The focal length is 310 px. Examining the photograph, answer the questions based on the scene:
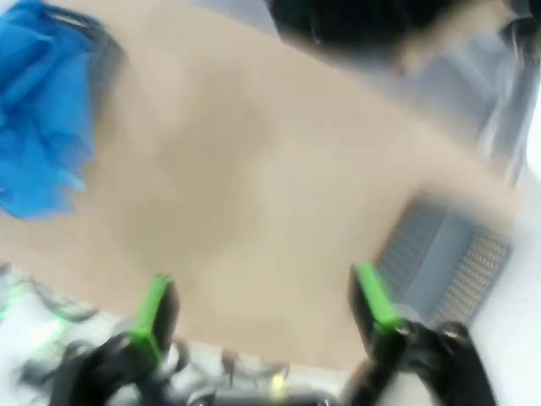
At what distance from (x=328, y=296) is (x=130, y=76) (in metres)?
0.516

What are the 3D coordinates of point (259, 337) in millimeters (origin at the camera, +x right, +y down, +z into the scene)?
(-28, 246, 551)

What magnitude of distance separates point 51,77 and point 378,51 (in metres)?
0.549

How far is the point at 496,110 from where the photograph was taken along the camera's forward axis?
1404mm

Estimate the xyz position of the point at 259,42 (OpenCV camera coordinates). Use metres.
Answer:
(-0.024, -0.262, 0.437)

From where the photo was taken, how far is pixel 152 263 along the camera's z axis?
0.491 m

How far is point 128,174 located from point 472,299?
691mm

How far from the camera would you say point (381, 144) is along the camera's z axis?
1.622 feet

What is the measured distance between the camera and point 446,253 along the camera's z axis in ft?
1.869

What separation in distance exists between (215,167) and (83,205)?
24.3 cm

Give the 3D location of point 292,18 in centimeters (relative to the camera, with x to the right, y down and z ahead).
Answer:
(4.0, -39.8, 55.7)

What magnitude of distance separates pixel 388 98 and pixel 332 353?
1.674ft

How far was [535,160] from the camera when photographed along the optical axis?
0.546 metres

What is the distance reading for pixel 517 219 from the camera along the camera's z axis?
57.9 cm

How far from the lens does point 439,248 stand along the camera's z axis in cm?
56.5

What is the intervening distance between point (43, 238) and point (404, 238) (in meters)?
0.659

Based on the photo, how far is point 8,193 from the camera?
0.300m

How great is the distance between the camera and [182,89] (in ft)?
1.438
